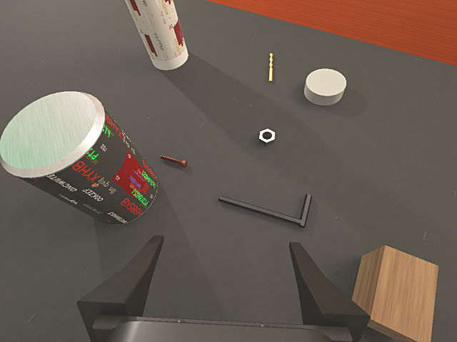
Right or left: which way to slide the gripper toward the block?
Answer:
Right.
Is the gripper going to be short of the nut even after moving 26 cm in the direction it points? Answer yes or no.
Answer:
No.
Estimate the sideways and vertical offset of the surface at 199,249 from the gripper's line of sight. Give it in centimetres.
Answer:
2.6 cm left, then 5.1 cm down.
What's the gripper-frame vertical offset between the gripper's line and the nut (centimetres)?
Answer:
2.6 cm up.
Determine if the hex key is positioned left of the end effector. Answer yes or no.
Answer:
No.
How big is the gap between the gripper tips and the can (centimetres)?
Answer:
10.8 cm.
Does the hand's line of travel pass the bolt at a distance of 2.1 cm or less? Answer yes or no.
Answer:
No.
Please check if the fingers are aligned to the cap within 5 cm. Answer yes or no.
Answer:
No.
